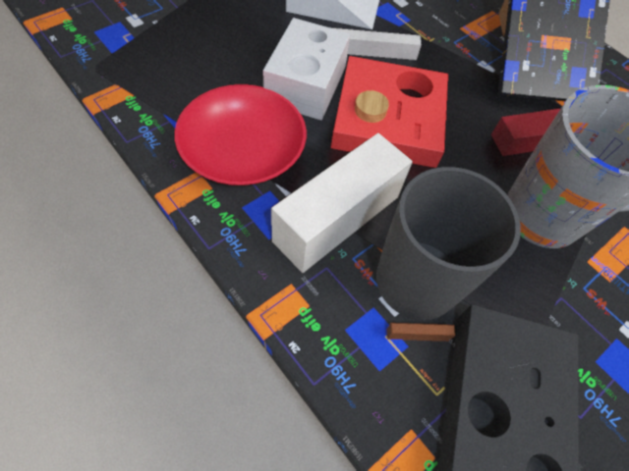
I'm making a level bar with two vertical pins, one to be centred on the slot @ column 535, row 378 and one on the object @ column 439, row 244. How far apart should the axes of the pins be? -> 12.0cm
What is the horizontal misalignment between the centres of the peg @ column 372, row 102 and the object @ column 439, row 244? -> 18.8cm
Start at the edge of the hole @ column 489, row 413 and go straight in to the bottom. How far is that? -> 2.7cm
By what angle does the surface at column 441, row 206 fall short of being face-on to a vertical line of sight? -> 88 deg
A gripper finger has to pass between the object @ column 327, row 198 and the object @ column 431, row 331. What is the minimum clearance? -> 8.7cm
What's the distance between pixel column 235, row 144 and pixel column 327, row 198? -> 14.6cm
